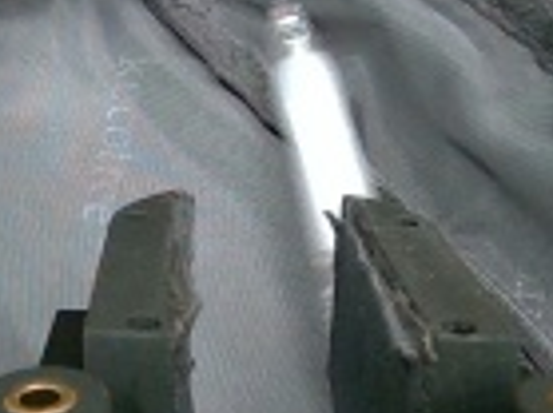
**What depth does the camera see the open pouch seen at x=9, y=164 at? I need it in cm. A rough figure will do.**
15 cm.

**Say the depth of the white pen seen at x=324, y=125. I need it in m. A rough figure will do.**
0.17 m.

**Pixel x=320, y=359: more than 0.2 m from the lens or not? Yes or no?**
No.

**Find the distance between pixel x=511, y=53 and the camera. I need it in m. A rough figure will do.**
0.15 m.

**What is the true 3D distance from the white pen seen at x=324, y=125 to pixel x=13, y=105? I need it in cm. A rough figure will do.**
6 cm.

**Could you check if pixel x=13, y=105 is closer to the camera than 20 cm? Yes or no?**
Yes.

